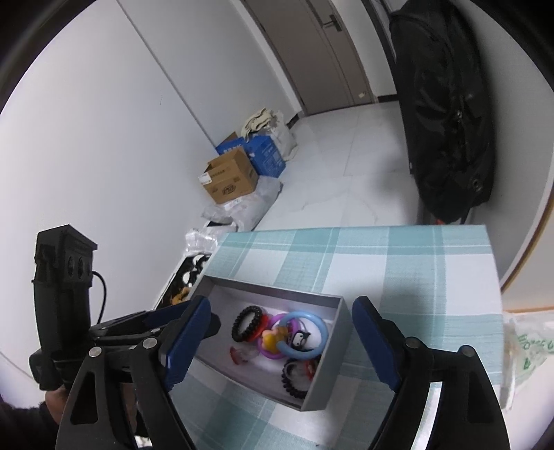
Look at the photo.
Prompt: From the camera's point of view, how much farther is pixel [318, 76] than pixel [356, 344]?
Response: 158.2 centimeters

Prompt: Between pixel [282, 398] and pixel [283, 102], which is at greater depth?
Response: pixel [283, 102]

Prompt: What is the depth value of pixel [314, 198]?
Response: 109.4 centimeters

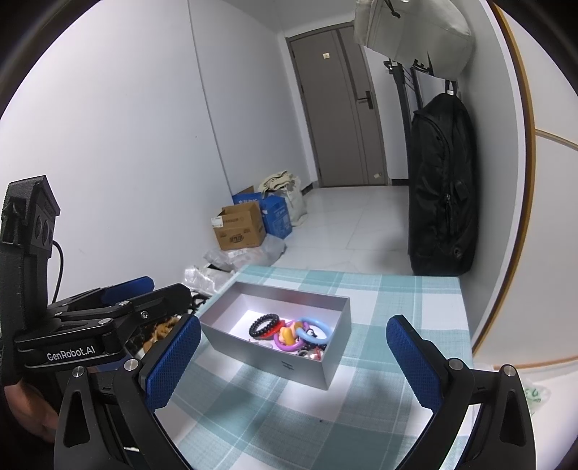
Prompt: From the camera's point of view, how much farther is pixel [215, 187] than pixel [339, 396]?
Response: 111.5 centimeters

Prompt: Between pixel [334, 202] and pixel [271, 250], which is at greater depth?
Response: pixel [334, 202]

Prompt: What is the depth value of pixel [450, 356]?
Response: 19.7 centimeters

